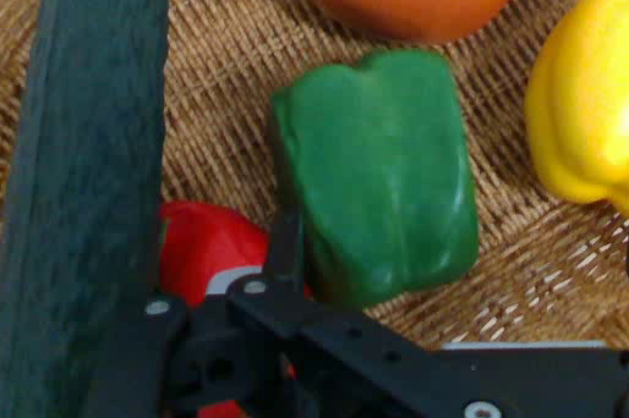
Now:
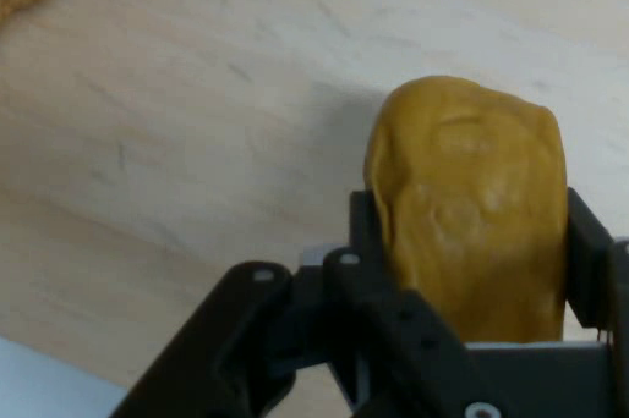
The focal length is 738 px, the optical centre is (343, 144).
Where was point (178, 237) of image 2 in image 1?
out of view
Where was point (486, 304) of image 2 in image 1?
out of view
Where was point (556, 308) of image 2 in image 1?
out of view
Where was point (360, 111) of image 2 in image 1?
out of view
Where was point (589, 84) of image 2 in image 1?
out of view
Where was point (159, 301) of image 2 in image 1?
out of view
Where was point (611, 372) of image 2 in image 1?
on the gripper
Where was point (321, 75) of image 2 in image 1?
out of view
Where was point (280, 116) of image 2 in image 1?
out of view
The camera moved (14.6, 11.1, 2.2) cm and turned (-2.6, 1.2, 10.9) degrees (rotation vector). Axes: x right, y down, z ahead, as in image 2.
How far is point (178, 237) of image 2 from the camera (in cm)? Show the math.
In image 1: out of view, so can't triangulate
Depth ≈ 24.2 cm
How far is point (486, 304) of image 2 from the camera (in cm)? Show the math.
In image 1: out of view, so can't triangulate
Depth ≈ 16.0 cm
